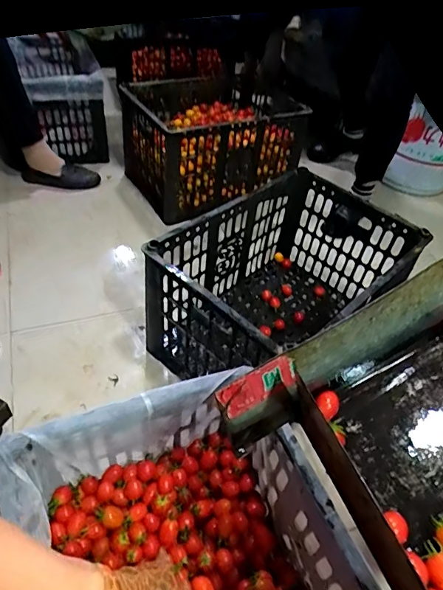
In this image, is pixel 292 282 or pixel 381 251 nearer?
pixel 381 251

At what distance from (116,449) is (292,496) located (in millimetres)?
240

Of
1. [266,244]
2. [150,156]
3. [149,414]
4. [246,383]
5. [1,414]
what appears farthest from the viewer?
[150,156]

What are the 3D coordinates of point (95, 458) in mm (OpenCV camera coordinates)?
(-168, 218, 568)

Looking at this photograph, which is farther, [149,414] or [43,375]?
[43,375]

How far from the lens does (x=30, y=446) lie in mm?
495

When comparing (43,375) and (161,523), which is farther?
(43,375)

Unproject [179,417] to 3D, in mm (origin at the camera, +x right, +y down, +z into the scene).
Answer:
(-57, 169, 587)

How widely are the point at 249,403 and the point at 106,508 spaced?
0.307 meters

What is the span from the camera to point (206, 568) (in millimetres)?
539

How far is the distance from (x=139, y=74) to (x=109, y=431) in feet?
4.897

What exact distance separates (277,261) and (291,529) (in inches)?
28.01

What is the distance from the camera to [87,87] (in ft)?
3.965

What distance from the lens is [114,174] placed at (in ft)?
4.588

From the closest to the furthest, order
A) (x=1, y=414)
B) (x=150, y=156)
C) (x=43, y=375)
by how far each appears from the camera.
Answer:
1. (x=1, y=414)
2. (x=43, y=375)
3. (x=150, y=156)

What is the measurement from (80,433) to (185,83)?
108.6 centimetres

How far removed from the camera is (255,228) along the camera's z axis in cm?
98.6

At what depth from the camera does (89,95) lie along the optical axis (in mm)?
1269

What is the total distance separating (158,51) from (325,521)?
1701 millimetres

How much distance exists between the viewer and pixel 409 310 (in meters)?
0.421

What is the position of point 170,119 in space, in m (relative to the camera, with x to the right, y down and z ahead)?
(-0.161, -0.550, 1.337)

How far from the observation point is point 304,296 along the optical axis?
1.076 m

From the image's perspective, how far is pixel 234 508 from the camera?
0.625 meters
